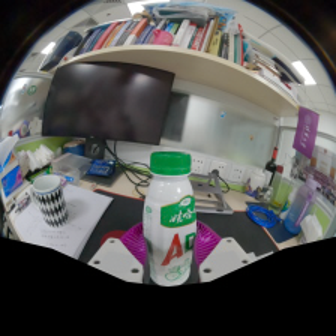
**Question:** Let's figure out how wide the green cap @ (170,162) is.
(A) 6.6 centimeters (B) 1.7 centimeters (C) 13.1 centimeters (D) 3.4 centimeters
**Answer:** B

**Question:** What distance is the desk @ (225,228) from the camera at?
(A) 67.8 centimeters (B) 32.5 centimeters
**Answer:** B

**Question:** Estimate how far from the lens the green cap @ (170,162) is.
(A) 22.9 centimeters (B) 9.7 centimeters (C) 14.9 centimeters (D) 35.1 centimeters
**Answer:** B

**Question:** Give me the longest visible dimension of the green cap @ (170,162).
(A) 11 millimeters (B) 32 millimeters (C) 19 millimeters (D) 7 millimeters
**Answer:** B

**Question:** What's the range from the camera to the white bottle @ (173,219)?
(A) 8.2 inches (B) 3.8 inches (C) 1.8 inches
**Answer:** B

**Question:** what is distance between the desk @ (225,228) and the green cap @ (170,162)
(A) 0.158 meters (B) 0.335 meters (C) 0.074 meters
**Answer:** B

